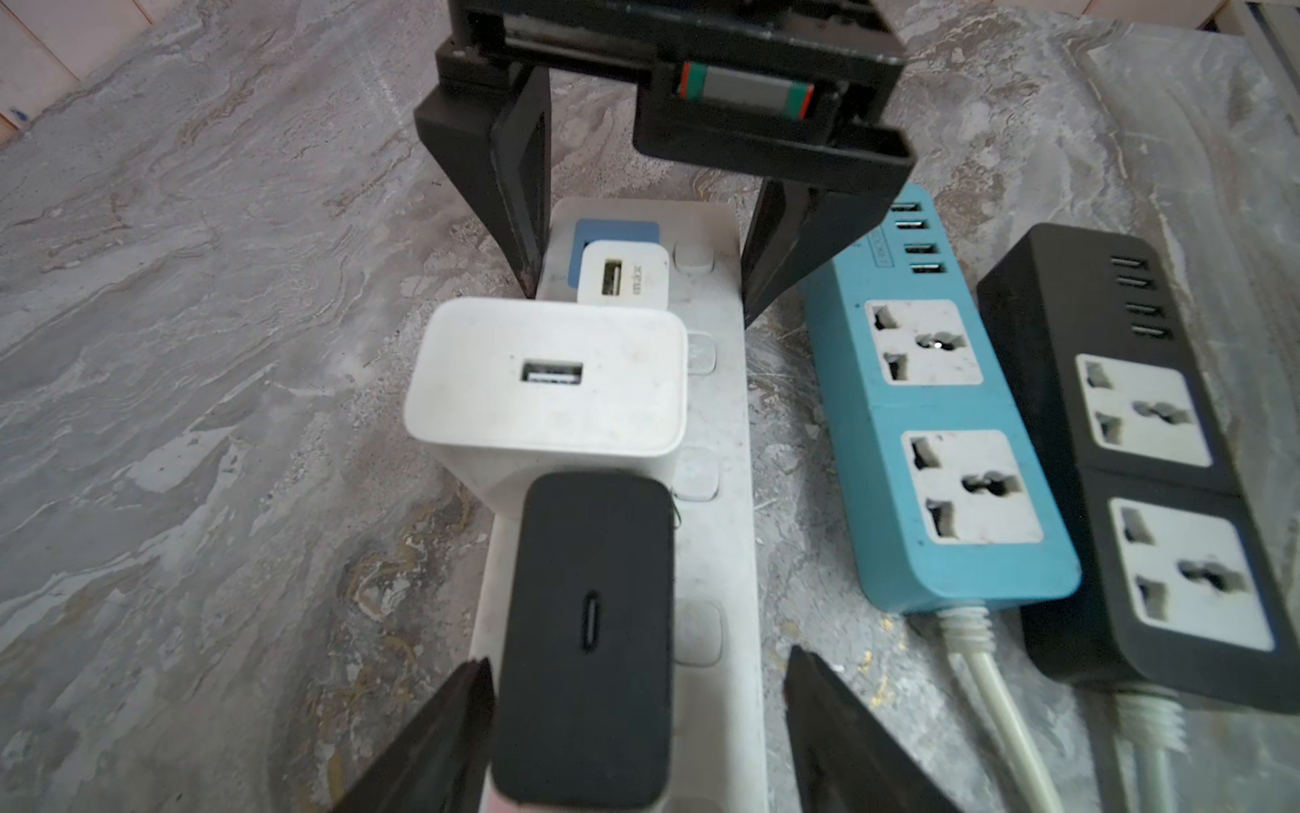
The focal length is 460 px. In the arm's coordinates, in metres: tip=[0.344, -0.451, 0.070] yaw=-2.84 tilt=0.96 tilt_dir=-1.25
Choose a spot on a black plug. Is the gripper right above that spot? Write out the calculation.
Black plug: at (590, 633)
Where the gripper would land: (638, 673)
Gap right in the picture: about -0.007 m
Gap up in the picture: about 0.004 m
Picture right, in the arm's axes = (cos(yaw), sin(yaw)) = (cos(-2.84), sin(-2.84)) = (-0.955, -0.297)
Picture up, in the arm's axes = (-sin(yaw), cos(yaw)) = (0.297, -0.955)
Move = gap right * picture right + gap up * picture up = -0.007 * (-0.955, -0.297) + 0.004 * (0.297, -0.955) = (0.008, -0.002) m
Target = tip + move = (0.344, -0.451) + (0.008, -0.002) = (0.352, -0.453) m
Length of the move = sqrt(0.008^2 + (-0.002)^2) = 0.008 m
Lined up (within 0.02 m)? 0.008 < 0.02, so yes
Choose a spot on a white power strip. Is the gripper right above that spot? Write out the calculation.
White power strip: at (712, 564)
Where the gripper would land: (638, 673)
Gap right in the picture: about 0.019 m
Gap up in the picture: about 0.024 m
Picture right, in the arm's axes = (cos(yaw), sin(yaw)) = (cos(-2.84), sin(-2.84)) = (-0.955, -0.297)
Picture up, in the arm's axes = (-sin(yaw), cos(yaw)) = (0.297, -0.955)
Move = gap right * picture right + gap up * picture up = 0.019 * (-0.955, -0.297) + 0.024 * (0.297, -0.955) = (-0.011, -0.029) m
Target = tip + move = (0.344, -0.451) + (-0.011, -0.029) = (0.333, -0.480) m
Length of the move = sqrt((-0.011)^2 + (-0.029)^2) = 0.031 m
Lined up (within 0.02 m)? 0.031 >= 0.02, so no
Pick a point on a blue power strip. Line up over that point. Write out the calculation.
Blue power strip: at (936, 423)
Where the gripper would land: (638, 673)
Gap right in the picture: about 0.096 m
Gap up in the picture: about 0.066 m
Picture right, in the arm's axes = (cos(yaw), sin(yaw)) = (cos(-2.84), sin(-2.84)) = (-0.955, -0.297)
Picture up, in the arm's axes = (-sin(yaw), cos(yaw)) = (0.297, -0.955)
Move = gap right * picture right + gap up * picture up = 0.096 * (-0.955, -0.297) + 0.066 * (0.297, -0.955) = (-0.072, -0.092) m
Target = tip + move = (0.344, -0.451) + (-0.072, -0.092) = (0.272, -0.543) m
Length of the move = sqrt((-0.072)^2 + (-0.092)^2) = 0.117 m
Already lined up (within 0.02 m)? 0.117 >= 0.02, so no
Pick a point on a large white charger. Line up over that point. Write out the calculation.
Large white charger: at (549, 379)
Where the gripper would land: (638, 673)
Gap right in the picture: about -0.016 m
Gap up in the picture: about 0.046 m
Picture right, in the arm's axes = (cos(yaw), sin(yaw)) = (cos(-2.84), sin(-2.84)) = (-0.955, -0.297)
Picture up, in the arm's axes = (-sin(yaw), cos(yaw)) = (0.297, -0.955)
Move = gap right * picture right + gap up * picture up = -0.016 * (-0.955, -0.297) + 0.046 * (0.297, -0.955) = (0.029, -0.039) m
Target = tip + move = (0.344, -0.451) + (0.029, -0.039) = (0.373, -0.490) m
Length of the move = sqrt(0.029^2 + (-0.039)^2) = 0.049 m
Already lined up (within 0.02 m)? 0.049 >= 0.02, so no
